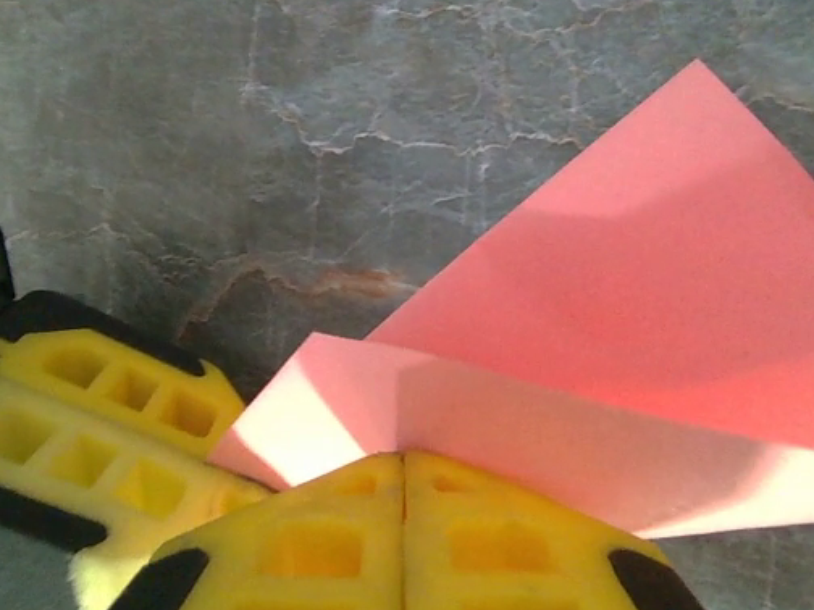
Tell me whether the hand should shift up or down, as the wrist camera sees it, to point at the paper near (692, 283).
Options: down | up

up

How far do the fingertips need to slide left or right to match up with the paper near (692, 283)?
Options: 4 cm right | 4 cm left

4 cm right

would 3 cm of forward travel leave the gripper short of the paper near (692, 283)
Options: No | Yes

No

